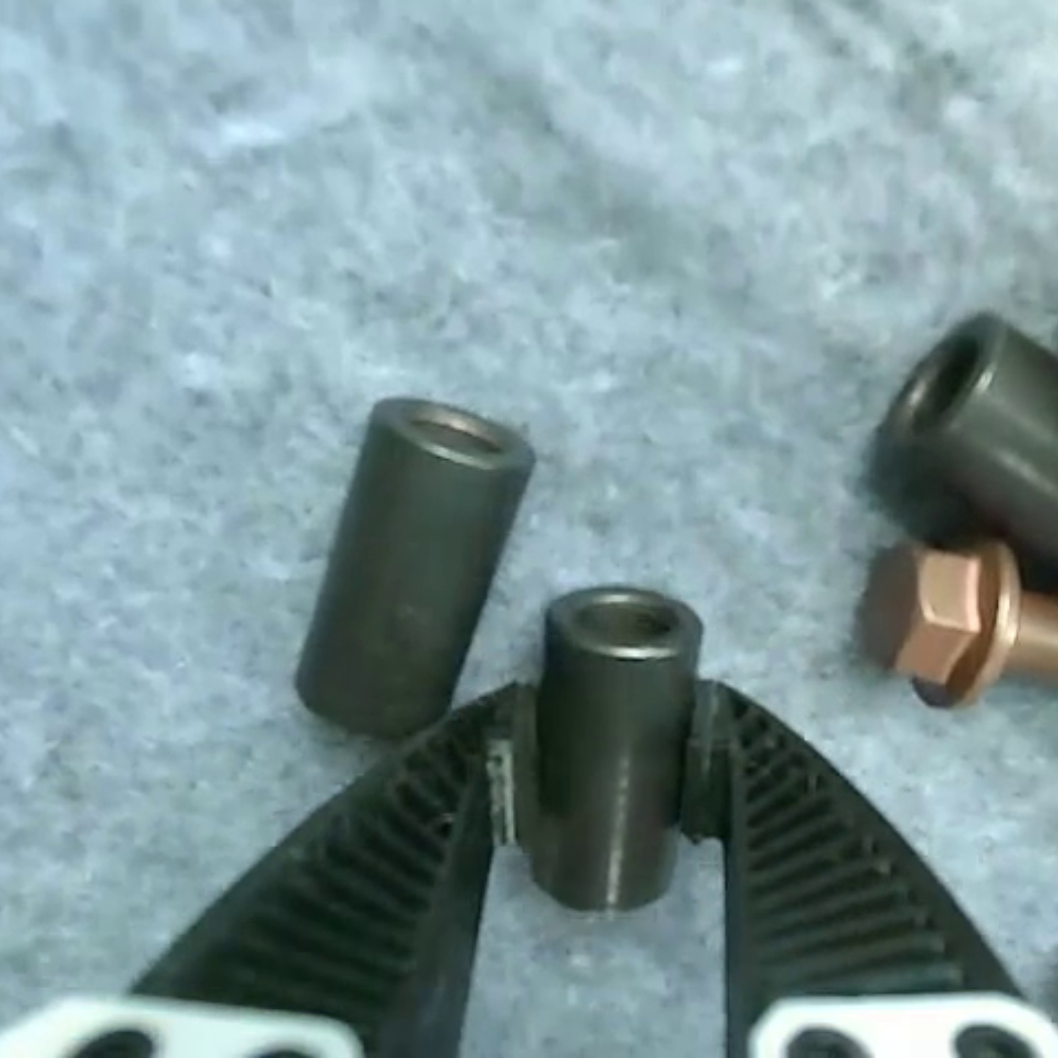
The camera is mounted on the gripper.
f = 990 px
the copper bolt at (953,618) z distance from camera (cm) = 10
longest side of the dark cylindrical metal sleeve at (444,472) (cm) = 4
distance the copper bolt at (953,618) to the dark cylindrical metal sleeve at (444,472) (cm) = 5
